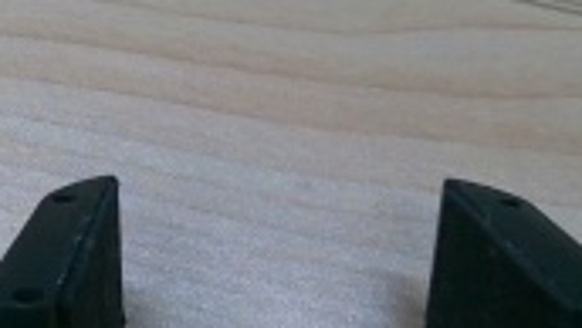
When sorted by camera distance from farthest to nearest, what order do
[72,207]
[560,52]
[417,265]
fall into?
[560,52], [417,265], [72,207]

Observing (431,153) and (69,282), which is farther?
(431,153)

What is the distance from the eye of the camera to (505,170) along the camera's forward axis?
5.13 inches

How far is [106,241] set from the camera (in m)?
0.087

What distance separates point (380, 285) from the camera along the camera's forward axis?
0.116 m

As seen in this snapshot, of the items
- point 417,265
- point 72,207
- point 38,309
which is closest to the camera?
point 38,309

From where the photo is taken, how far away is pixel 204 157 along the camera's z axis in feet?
0.414

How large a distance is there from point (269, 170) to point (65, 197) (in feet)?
0.143

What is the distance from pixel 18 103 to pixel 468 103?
8.1 cm

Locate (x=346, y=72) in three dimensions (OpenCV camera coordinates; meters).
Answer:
(0.010, -0.017, 0.139)

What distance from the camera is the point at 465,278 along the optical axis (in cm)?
8.9

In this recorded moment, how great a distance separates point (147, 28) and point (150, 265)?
0.050 m

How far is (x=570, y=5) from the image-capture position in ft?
0.498

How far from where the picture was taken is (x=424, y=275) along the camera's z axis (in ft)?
0.388

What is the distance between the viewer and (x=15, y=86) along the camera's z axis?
5.16 inches

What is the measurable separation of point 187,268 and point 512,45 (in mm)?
76

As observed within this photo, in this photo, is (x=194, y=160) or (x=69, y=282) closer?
(x=69, y=282)

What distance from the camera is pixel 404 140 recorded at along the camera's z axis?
0.132 meters

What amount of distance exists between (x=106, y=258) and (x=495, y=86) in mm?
84

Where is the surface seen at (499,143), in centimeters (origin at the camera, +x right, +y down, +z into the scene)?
(3.6, -0.3, 13.3)

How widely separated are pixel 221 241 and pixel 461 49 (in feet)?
0.199

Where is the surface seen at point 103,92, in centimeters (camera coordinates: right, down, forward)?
(-3.4, -1.3, 13.2)
